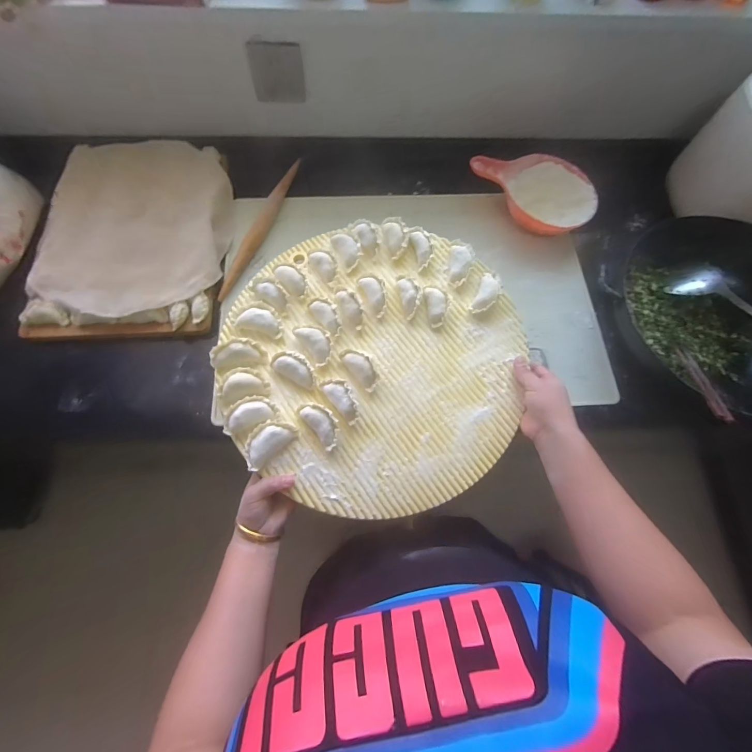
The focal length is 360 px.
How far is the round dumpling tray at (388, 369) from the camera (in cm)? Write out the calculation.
Endpoints: (210, 355), (527, 355)
True size ≈ 40.9 cm
Apparent size = 527 - 210 = 317 px
Distance from the camera = focal length * true size / apparent size = 360 * 40.9 / 317 = 46.4 cm
